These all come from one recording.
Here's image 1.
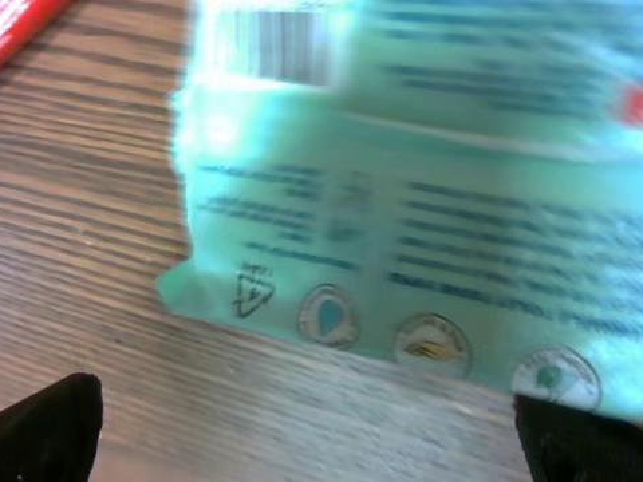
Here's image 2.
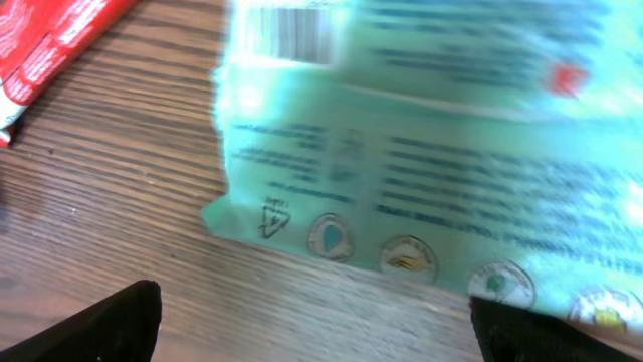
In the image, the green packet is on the right.
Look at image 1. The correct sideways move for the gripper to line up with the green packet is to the right.
